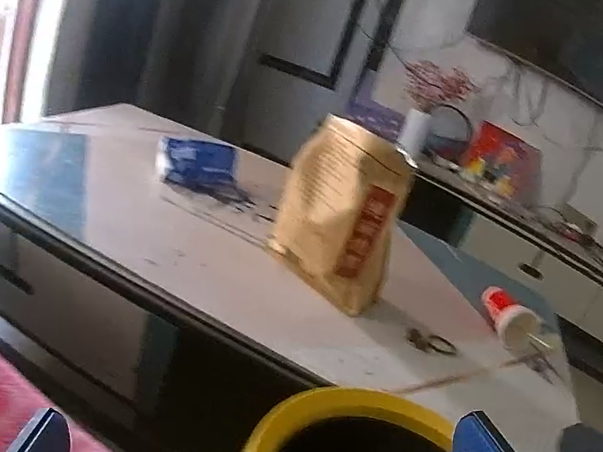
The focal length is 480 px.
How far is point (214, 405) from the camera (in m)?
0.67
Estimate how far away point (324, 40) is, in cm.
207.2
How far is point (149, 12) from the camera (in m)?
1.71
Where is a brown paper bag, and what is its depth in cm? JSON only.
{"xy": [349, 182], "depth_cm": 64.9}
